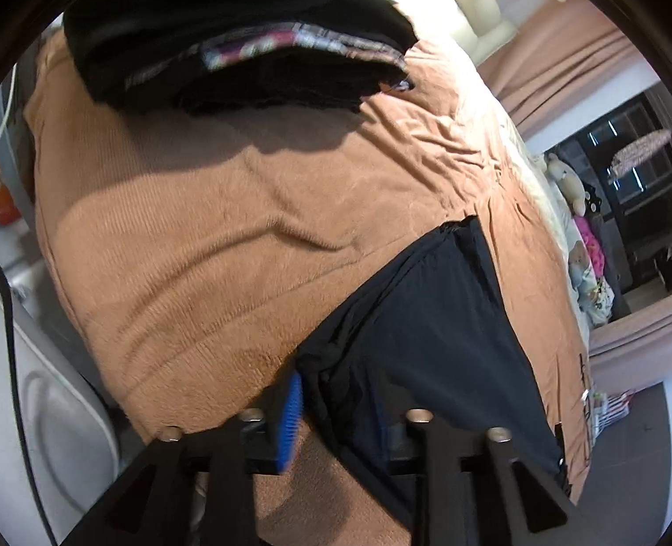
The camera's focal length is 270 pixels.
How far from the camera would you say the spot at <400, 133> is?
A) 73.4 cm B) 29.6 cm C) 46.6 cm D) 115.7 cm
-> B
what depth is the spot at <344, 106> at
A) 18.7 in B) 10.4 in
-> B
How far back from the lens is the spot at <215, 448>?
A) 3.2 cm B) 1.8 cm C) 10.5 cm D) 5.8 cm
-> D
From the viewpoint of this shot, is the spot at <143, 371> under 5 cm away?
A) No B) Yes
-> A
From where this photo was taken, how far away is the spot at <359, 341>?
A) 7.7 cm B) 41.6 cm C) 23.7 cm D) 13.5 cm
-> D
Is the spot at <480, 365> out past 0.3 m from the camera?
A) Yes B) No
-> B
